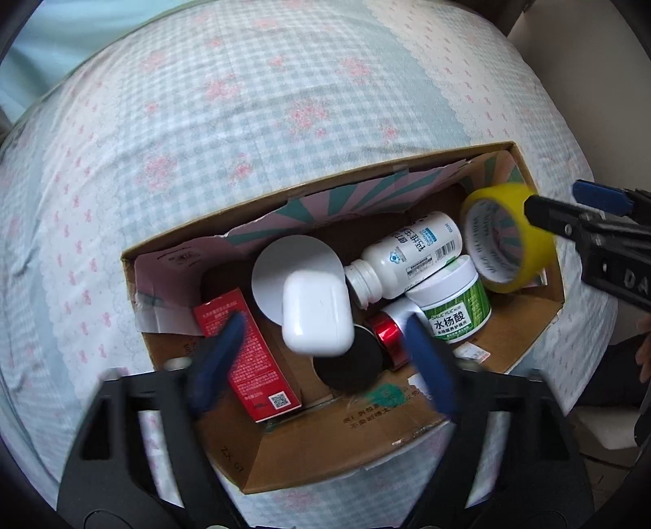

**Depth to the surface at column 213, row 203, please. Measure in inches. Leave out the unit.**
8.3

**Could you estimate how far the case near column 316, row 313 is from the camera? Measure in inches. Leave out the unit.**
6.1

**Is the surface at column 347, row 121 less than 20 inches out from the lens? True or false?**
True.

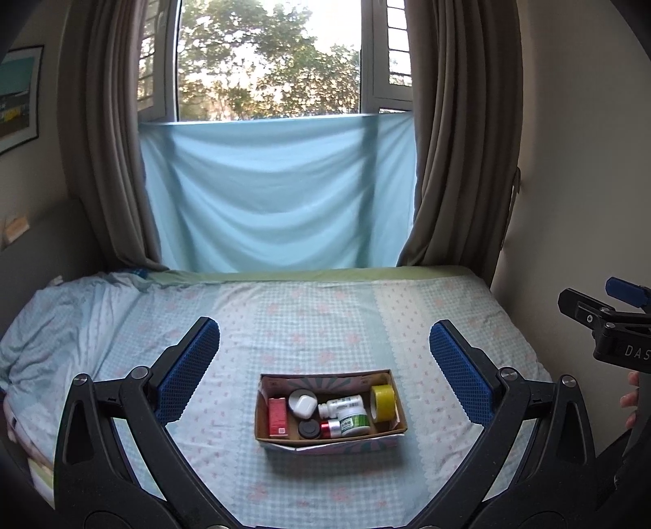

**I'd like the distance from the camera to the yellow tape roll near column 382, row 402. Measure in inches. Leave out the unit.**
18.2

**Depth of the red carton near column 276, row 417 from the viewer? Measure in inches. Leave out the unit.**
18.4

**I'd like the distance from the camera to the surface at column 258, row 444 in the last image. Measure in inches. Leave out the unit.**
17.1

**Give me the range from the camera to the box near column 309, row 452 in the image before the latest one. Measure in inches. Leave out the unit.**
5.1

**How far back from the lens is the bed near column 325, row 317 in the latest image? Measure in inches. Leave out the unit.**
31.4

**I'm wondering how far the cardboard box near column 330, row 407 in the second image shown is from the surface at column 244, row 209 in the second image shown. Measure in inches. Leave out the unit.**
35.1

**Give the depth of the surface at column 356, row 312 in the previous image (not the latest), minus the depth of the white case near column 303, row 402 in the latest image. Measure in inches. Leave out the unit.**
-11.2

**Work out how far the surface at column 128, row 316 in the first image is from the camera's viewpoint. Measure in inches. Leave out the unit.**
7.2

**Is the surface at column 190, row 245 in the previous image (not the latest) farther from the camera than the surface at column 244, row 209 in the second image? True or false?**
False.

